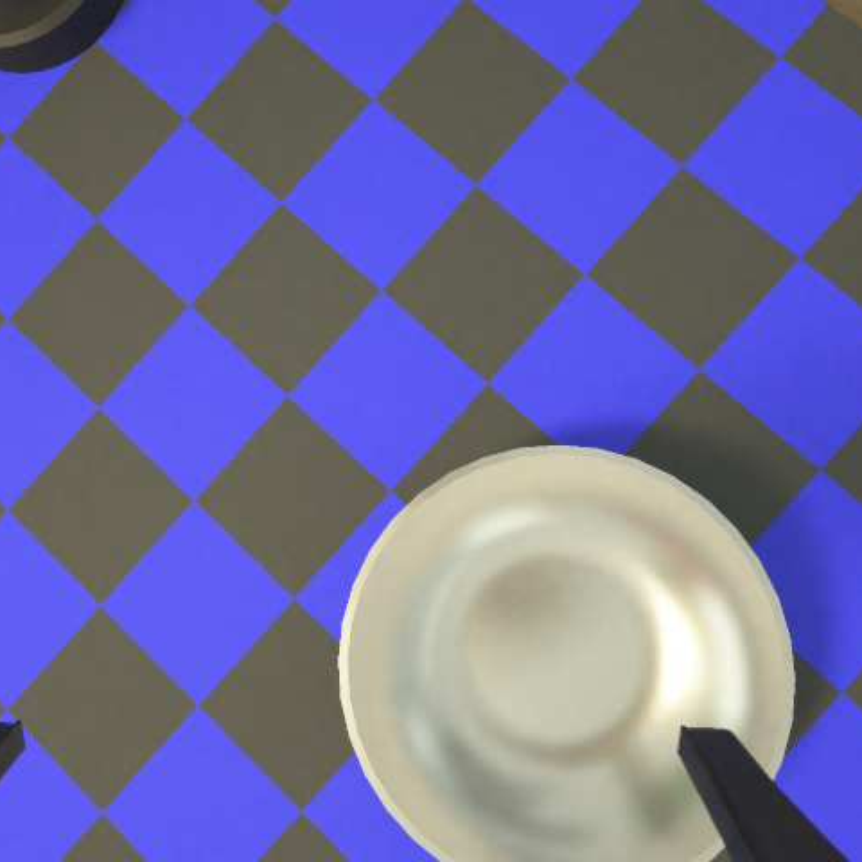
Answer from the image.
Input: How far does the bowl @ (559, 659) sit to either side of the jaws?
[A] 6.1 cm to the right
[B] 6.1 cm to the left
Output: [A]
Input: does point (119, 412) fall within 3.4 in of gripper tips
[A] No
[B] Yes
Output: [A]
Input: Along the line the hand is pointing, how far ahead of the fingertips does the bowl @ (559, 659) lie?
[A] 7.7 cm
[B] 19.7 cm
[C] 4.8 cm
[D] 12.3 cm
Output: [D]
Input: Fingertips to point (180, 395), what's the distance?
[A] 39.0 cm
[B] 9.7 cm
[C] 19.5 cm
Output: [C]
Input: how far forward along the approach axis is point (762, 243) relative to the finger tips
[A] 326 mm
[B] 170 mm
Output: [B]
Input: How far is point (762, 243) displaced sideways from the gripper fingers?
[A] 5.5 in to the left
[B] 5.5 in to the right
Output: [B]
